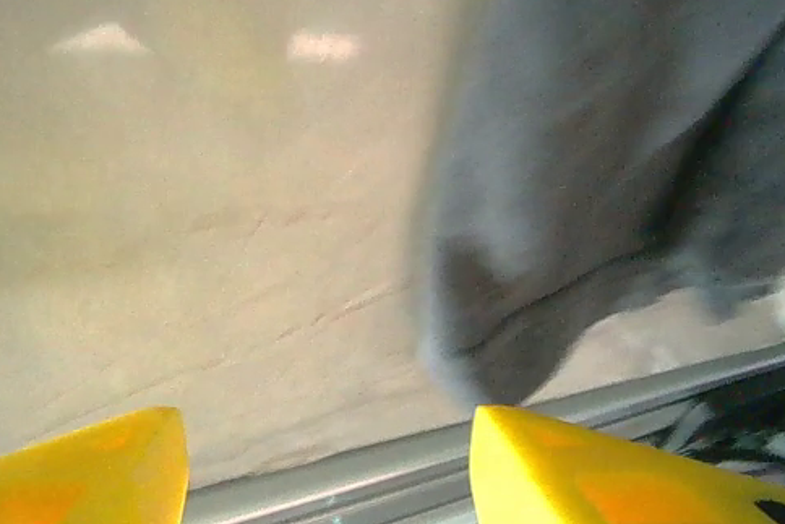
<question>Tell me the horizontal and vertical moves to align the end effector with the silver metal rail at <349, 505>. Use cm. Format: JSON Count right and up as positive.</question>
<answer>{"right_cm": 0.8, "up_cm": -11.9}</answer>
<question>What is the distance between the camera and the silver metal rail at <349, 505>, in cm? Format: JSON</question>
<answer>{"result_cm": 21.9}</answer>
